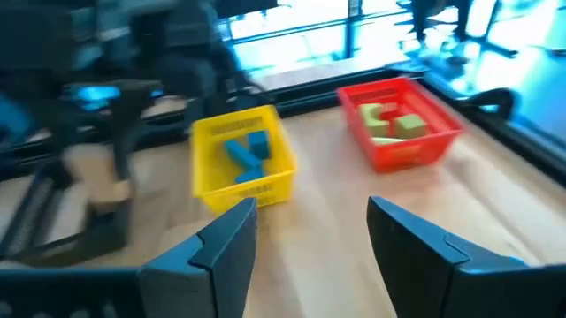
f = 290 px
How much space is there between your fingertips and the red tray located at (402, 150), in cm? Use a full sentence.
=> The red tray located at (402, 150) is located 27.2 centimetres from the end effector's fingertips.
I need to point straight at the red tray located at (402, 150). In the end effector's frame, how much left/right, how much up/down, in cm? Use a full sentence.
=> In the gripper's frame, pointing the fingers straight at the red tray located at (402, 150) calls for a shift of 12.7 centimetres right and 5.7 centimetres down.
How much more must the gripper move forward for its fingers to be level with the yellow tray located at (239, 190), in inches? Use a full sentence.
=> The forward offset of the yellow tray located at (239, 190) from the gripper's fingertips along the gripper's axis is 7.2 inches.
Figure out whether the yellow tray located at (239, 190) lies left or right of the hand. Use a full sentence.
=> With respect to the fingers, the yellow tray located at (239, 190) is located on the left.
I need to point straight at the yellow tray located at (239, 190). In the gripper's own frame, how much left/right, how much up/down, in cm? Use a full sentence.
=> To line the gripper up with the yellow tray located at (239, 190) in its own frame, it should move 6.4 centimetres left and 8.5 centimetres down.
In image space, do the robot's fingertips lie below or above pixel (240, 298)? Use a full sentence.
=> In the photo, the robot's fingertips are above pixel (240, 298).
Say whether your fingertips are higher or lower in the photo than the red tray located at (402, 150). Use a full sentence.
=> The fingertips are lower in the photo.
